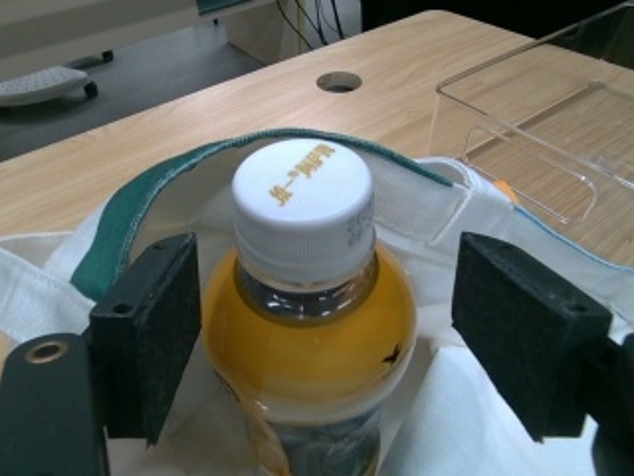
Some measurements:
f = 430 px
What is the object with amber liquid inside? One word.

Bottle

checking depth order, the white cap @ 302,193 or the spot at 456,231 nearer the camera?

white cap @ 302,193

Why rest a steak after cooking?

So it keeps its juices.

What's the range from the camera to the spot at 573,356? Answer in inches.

2.8

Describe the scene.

A capped drink bottle stands between two black gripper fingers, with a white cloth bag with green trim around it. The bag is on a light wooden table, with a clear plastic container to the right. A grey floor and some dark cables are visible in the background.

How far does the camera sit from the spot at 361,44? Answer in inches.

21.3

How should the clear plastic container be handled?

Gently, to avoid cracking or scratching it.

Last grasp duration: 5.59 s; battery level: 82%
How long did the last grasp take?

The last grasp took 5.59 s.

